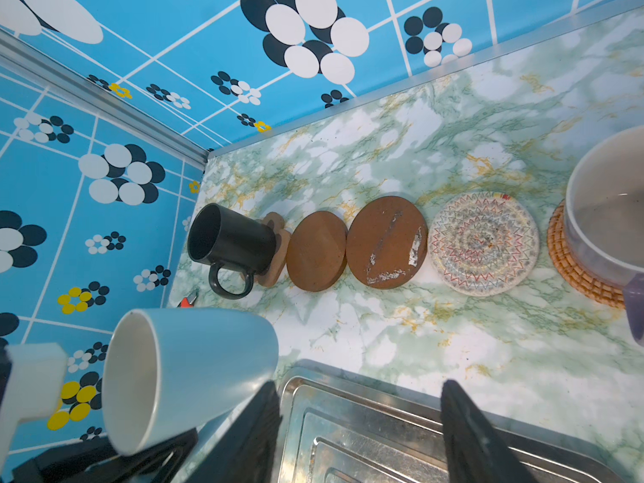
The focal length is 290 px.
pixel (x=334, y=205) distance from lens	42 cm
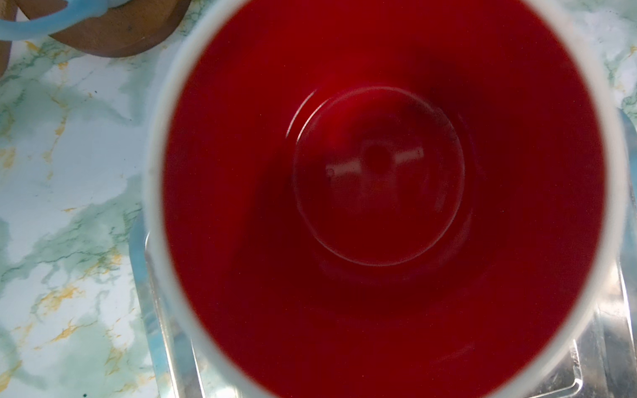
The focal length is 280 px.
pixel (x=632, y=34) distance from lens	16 cm
